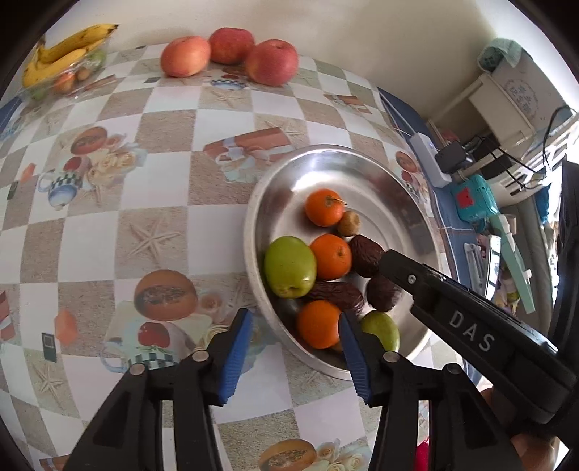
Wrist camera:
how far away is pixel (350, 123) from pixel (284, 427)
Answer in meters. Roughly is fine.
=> 0.38 meters.
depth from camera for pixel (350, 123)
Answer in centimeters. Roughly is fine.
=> 28 centimeters.
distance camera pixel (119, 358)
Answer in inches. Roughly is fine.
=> 5 inches.
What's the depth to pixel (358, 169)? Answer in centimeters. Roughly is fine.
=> 24 centimeters.
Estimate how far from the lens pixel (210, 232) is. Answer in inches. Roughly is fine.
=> 7 inches.
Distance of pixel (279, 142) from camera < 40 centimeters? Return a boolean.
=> True
